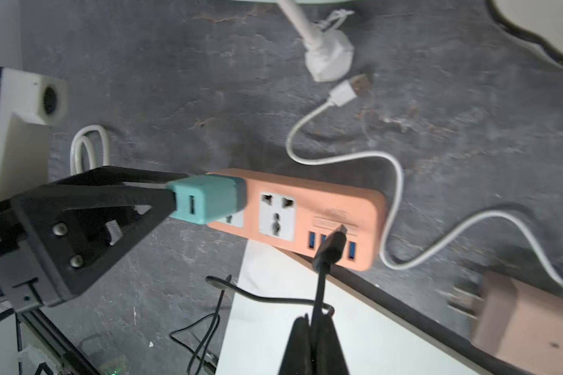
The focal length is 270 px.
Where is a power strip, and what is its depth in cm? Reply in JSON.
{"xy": [292, 212], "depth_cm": 20.3}
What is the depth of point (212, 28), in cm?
25.5
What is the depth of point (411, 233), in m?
0.196
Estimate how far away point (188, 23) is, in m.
0.267
